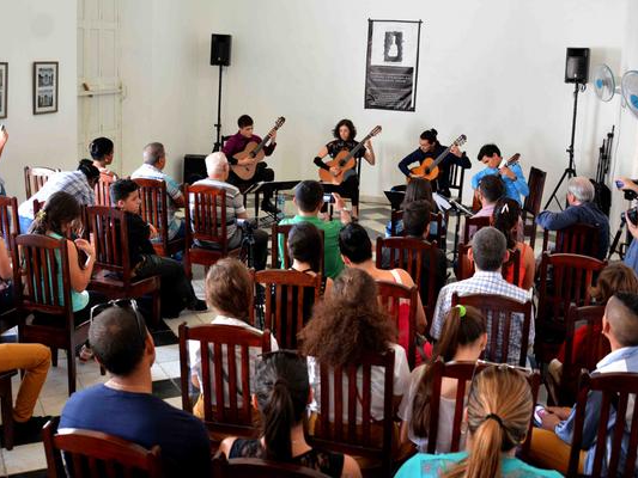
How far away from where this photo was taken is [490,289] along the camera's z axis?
150 inches

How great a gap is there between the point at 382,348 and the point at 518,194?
4955mm

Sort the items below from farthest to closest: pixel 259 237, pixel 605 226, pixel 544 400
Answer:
pixel 259 237 > pixel 605 226 > pixel 544 400

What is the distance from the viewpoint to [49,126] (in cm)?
798

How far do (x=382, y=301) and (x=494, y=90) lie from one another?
7082mm

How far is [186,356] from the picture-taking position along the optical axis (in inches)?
121

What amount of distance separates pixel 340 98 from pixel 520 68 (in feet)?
7.59

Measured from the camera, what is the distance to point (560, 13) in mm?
9668

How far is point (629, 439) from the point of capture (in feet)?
8.88

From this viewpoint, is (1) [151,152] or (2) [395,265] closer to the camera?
(2) [395,265]

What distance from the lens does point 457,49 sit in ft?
33.2

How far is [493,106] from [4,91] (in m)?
5.75

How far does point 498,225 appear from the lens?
4.75 m

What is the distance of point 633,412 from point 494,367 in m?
0.74

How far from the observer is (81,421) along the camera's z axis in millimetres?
2345

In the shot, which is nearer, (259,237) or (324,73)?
(259,237)

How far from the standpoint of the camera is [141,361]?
247 cm

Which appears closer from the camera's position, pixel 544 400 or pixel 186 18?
pixel 544 400

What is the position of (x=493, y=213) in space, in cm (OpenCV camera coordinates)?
(107, -16, 498)

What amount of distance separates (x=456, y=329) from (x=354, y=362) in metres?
0.38

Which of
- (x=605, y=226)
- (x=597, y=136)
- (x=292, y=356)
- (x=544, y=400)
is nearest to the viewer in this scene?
(x=292, y=356)

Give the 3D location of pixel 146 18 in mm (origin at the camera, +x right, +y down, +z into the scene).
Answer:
(-2063, -2644, 9800)

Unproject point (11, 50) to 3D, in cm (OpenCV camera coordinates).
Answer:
(-275, -168, 733)
